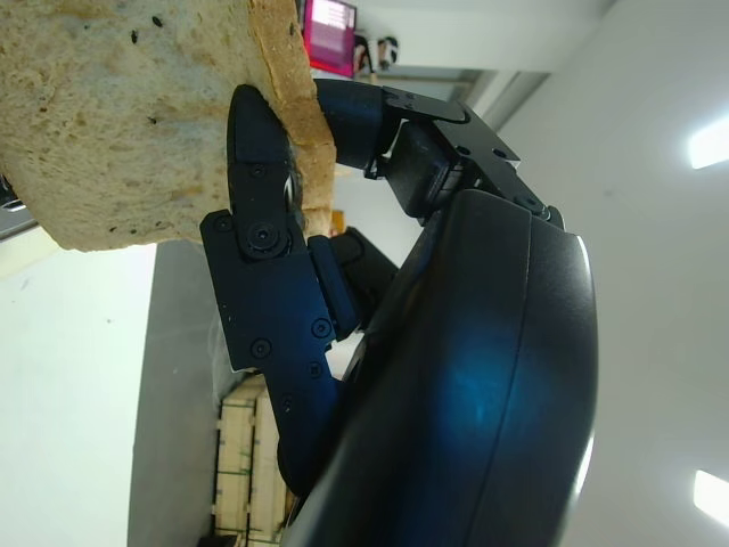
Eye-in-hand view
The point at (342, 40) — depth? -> About 198.2 cm.
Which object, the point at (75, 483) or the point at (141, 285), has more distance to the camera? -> The point at (141, 285).
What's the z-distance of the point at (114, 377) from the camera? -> About 47.7 cm.
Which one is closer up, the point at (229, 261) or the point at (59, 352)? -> The point at (229, 261).
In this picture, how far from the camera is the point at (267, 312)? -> About 7.5 cm.
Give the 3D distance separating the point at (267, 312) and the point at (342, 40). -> About 232.9 cm.
